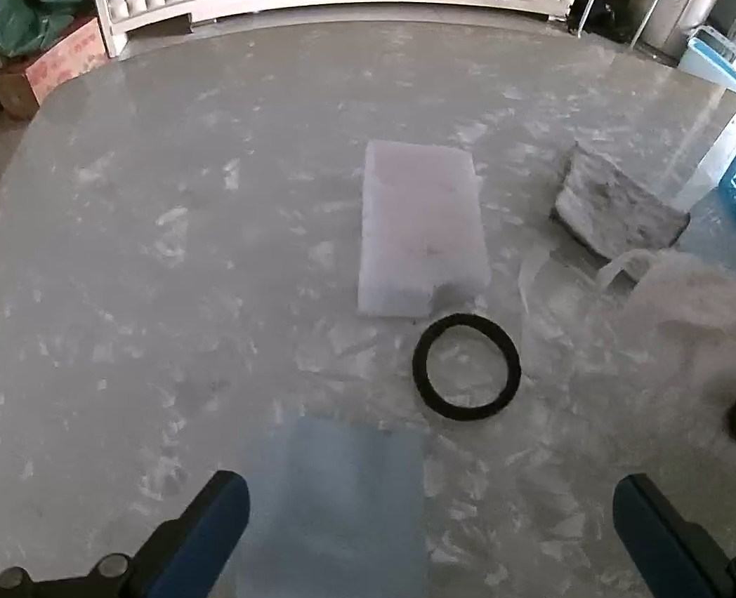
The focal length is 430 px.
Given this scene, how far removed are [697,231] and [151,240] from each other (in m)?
0.340

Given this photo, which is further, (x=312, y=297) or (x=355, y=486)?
(x=312, y=297)

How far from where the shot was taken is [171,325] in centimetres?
18.5

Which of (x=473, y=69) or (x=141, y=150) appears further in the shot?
(x=473, y=69)

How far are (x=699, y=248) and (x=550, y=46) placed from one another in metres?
0.255

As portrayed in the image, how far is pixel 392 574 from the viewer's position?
131mm

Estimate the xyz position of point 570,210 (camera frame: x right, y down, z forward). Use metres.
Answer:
(0.109, -0.052, 0.216)

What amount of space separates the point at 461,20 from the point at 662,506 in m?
1.582

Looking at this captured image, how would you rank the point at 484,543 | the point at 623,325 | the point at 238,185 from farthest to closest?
the point at 238,185 > the point at 623,325 > the point at 484,543

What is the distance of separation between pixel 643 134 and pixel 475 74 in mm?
147

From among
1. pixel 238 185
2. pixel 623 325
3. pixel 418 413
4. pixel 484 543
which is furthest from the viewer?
pixel 238 185

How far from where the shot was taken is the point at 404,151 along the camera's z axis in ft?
0.732

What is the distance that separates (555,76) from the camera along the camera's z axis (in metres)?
0.314

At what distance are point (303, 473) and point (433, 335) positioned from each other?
0.256 ft

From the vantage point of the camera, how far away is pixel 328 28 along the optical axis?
1.087 feet

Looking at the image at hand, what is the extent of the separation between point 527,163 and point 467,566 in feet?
0.737

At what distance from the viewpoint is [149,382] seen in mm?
171

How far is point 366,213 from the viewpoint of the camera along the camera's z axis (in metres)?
0.203

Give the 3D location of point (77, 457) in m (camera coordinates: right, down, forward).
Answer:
(-0.134, 0.065, 0.152)

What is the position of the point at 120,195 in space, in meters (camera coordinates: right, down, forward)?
(-0.152, -0.066, 0.227)

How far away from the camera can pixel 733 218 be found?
24.5cm

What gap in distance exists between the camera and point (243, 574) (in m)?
0.130

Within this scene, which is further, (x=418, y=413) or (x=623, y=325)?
(x=623, y=325)
